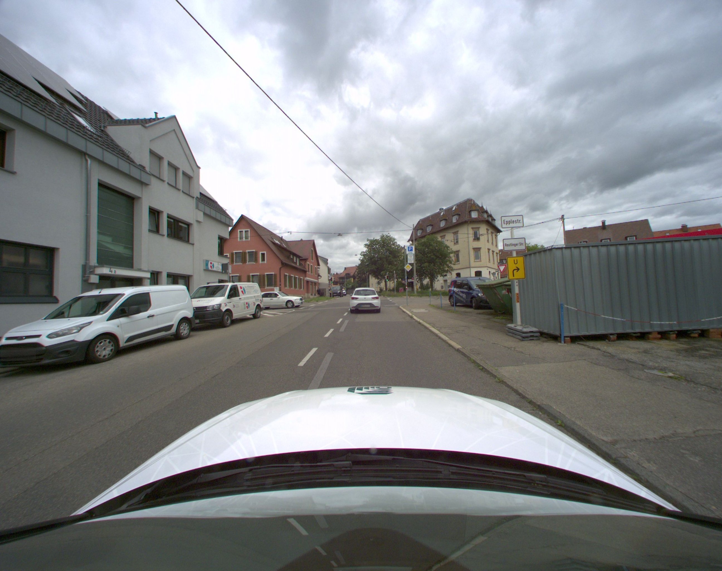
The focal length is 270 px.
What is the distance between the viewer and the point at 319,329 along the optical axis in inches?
376

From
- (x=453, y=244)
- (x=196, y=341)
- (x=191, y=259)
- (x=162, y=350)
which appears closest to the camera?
(x=162, y=350)

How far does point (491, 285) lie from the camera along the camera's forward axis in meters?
11.1

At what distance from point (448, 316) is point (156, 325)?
10.5m

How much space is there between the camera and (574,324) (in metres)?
6.09

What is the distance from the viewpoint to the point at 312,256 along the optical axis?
45090 millimetres

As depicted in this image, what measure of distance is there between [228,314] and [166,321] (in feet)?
11.4

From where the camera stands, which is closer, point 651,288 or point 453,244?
point 651,288

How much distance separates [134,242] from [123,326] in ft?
24.4

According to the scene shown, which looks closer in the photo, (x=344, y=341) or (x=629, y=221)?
(x=344, y=341)

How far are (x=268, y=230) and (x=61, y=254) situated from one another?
1215 inches

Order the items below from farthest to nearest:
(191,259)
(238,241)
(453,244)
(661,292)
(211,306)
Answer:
(453,244)
(238,241)
(191,259)
(211,306)
(661,292)

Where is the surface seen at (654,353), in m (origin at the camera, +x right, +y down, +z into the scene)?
(5.31, 1.26, 4.98)

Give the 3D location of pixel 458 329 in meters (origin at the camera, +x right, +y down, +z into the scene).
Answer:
(2.92, 1.43, 8.50)

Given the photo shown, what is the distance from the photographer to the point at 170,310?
849cm

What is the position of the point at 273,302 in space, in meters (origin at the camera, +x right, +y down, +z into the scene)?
(-7.47, 1.44, 21.77)

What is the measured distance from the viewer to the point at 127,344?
691 centimetres

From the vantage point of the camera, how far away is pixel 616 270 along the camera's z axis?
6111 millimetres

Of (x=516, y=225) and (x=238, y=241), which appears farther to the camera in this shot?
(x=238, y=241)

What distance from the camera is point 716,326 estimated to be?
599 cm

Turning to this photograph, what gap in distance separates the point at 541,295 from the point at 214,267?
18.1 meters

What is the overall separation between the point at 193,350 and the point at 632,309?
10.6 meters

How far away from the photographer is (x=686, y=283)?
6101 millimetres
